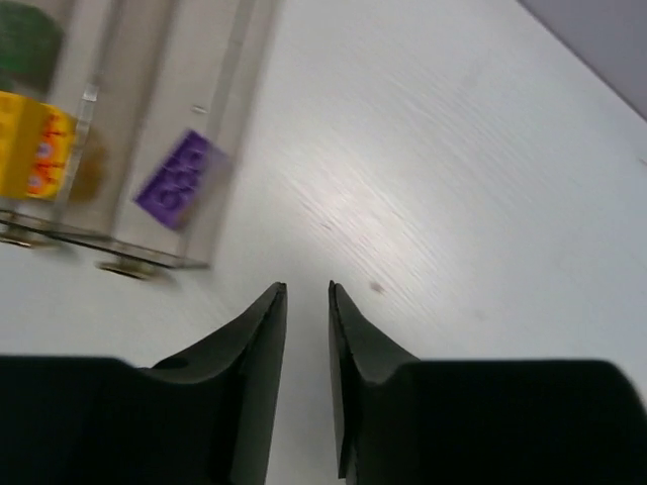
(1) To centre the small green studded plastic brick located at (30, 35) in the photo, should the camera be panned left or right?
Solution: Left
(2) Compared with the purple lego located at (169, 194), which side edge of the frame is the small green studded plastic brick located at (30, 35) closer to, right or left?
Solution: Left
